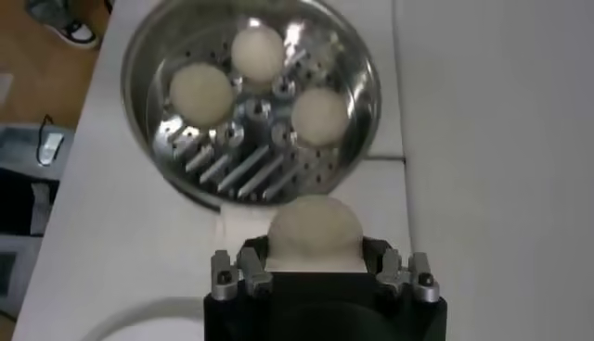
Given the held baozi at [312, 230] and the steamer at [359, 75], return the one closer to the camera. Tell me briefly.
That's the held baozi.
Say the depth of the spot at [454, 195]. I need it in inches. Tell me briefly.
It's 18.2in away.
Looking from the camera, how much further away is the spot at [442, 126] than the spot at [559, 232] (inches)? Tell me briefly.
Approximately 8.1in.
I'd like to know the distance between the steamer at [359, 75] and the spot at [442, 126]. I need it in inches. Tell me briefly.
7.9in
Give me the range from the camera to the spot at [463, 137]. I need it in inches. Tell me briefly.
That's 17.8in.
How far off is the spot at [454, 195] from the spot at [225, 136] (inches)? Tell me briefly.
About 13.5in apart.
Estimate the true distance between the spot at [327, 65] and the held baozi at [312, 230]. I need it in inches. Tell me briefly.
Around 11.7in, point to point.
